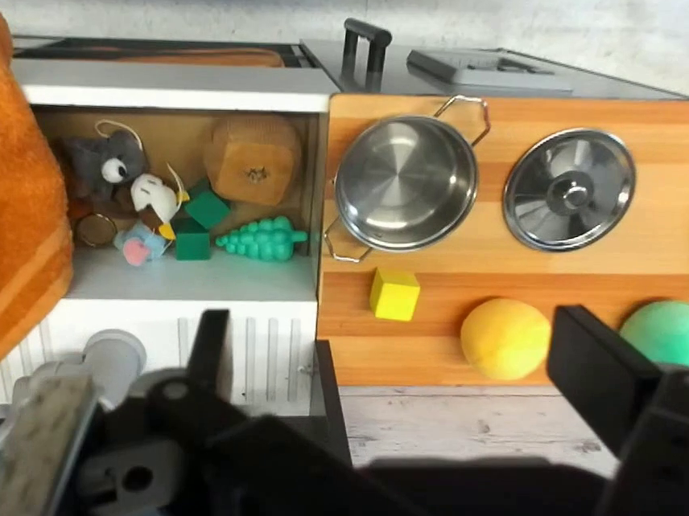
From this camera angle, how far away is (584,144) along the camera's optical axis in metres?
0.436

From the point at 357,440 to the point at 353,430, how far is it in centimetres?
1.2

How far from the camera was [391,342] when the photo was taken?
49.1 cm

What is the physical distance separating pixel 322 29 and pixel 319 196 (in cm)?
59.2

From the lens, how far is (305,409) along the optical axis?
0.509 meters

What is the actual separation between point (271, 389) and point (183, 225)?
16.6cm

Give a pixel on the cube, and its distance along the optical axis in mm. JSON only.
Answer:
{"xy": [394, 294], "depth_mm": 442}

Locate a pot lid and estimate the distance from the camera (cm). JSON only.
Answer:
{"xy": [568, 190], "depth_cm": 44.8}

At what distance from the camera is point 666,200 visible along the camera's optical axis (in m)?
0.464

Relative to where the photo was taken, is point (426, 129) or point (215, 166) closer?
point (426, 129)

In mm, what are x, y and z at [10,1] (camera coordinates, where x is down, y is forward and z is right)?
(-398, 882, -516)

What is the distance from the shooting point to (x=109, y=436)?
0.342 feet

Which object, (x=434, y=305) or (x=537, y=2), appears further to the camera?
(x=537, y=2)

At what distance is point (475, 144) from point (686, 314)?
20.8 centimetres

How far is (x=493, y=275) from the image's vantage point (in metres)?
0.474

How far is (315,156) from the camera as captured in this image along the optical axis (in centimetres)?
49.0

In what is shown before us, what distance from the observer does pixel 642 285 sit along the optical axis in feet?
1.613

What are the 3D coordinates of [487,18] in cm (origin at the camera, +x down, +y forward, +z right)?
(-38.1, 96.6, 22.5)
